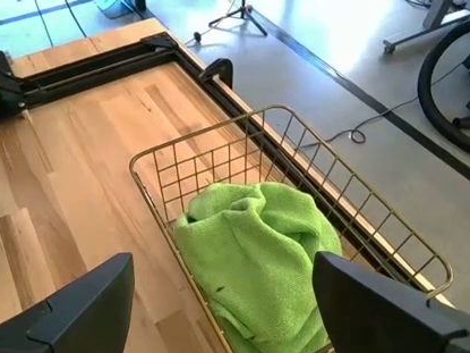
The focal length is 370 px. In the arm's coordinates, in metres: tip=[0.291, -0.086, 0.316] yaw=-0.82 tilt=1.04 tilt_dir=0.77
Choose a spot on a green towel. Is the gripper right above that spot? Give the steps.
Green towel: at (253, 230)
Going straight down, the gripper lands: below the picture
Error right in the picture ≈ 0.040 m
Error up in the picture ≈ 0.156 m
Picture right, in the arm's axes = (cos(yaw), sin(yaw)) = (cos(-0.82), sin(-0.82)) = (0.682, -0.731)
Picture up, in the arm's axes = (-sin(yaw), cos(yaw)) = (0.731, 0.682)
Move = error right × picture right + error up × picture up = 0.040 × (0.682, -0.731) + 0.156 × (0.731, 0.682) = (0.141, 0.077) m
New position = tip + move = (0.291, -0.086) + (0.141, 0.077) = (0.432, -0.009) m
Length of the move = √(0.141² + 0.077²) = 0.161 m
Lined up (within 0.02 m)? 0.161 ≥ 0.02, so no
